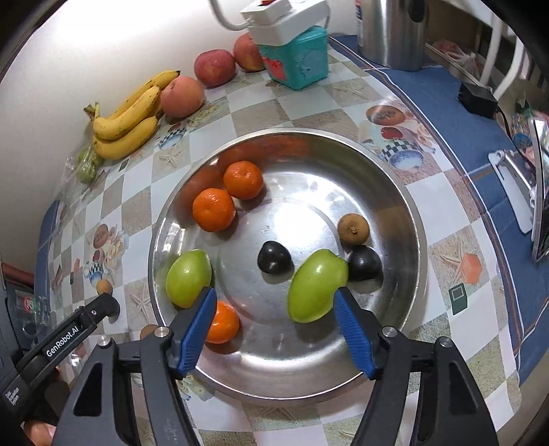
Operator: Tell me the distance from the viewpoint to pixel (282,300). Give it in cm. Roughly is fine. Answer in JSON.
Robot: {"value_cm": 17}
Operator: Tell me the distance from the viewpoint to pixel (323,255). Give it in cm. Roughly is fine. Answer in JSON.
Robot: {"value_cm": 13}
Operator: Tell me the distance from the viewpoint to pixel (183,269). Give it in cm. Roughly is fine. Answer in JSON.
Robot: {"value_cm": 16}
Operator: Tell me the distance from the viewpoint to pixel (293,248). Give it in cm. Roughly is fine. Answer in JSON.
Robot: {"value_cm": 18}
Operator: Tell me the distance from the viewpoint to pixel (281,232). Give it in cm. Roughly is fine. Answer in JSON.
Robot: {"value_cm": 18}
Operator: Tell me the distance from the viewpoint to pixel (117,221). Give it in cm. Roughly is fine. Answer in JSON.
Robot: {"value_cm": 25}
